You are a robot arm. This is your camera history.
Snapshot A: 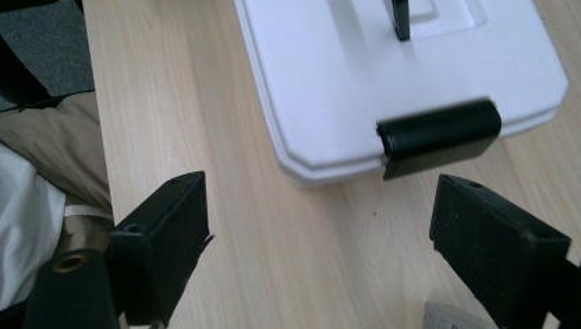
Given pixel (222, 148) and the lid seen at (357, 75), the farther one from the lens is pixel (222, 148).
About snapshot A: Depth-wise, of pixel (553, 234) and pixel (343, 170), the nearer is pixel (553, 234).
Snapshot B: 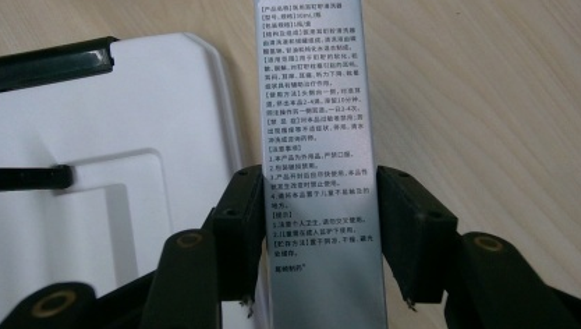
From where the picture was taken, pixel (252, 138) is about 7 in away.
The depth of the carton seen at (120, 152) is 6 in.
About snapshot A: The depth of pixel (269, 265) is 11 in.
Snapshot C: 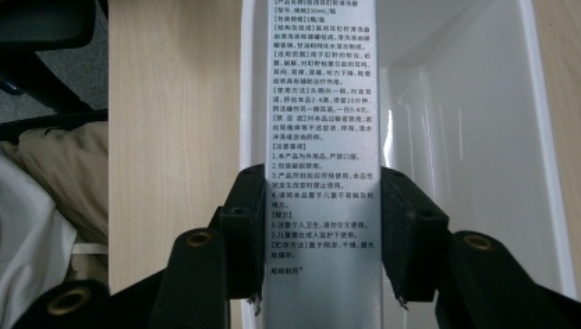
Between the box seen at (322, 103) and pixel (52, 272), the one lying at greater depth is pixel (52, 272).
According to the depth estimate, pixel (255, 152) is 7 in from the camera.
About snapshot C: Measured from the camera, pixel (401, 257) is 3 in away.
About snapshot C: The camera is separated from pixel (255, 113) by 7 in.
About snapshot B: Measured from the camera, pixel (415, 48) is 8 in away.
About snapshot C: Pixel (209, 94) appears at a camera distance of 12 in.
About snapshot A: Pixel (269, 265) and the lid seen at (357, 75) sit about 8 in from each other.
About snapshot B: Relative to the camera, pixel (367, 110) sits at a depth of 4 in.
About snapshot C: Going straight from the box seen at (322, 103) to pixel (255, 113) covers 4 in.
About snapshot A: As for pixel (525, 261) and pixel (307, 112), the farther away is pixel (307, 112).
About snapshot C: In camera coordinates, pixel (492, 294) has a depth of 2 in.
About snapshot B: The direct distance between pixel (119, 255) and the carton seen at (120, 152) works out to 2 in.
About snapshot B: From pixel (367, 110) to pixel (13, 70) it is 7 in.
